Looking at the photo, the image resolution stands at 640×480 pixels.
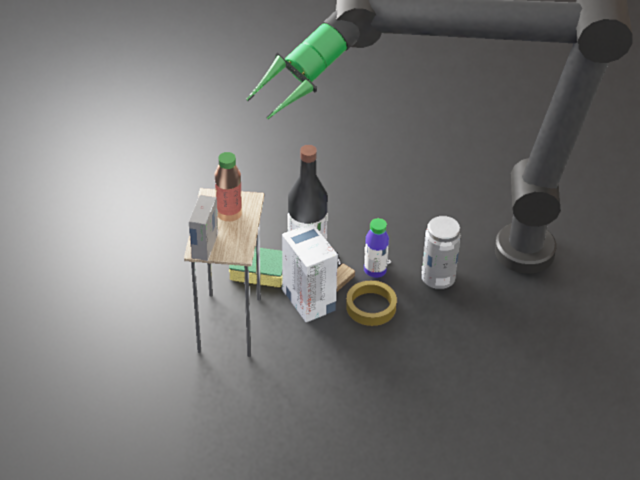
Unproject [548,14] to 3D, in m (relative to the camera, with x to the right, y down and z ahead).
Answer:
(0.395, -0.390, 2.266)

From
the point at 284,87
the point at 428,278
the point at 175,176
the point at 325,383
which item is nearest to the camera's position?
the point at 325,383

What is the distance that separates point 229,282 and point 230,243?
308 mm

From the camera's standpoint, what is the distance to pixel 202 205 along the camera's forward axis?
7.274ft

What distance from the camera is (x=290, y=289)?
8.267 feet

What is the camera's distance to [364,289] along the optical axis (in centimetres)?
255.2

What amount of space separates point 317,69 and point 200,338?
545mm

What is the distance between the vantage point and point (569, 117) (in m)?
2.353

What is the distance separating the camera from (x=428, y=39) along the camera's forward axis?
3.163 metres

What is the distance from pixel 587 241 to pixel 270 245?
0.646 metres

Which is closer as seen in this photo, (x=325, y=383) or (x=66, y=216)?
(x=325, y=383)

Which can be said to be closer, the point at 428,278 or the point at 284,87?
the point at 428,278

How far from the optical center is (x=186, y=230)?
2.678m

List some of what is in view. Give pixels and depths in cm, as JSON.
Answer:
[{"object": "box", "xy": [203, 227], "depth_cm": 219.1}]

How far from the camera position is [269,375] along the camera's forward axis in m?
2.409

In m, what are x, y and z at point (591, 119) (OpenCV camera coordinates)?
(0.612, -0.272, 2.956)

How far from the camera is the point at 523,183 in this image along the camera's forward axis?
2491 mm

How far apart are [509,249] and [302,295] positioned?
1.441 ft
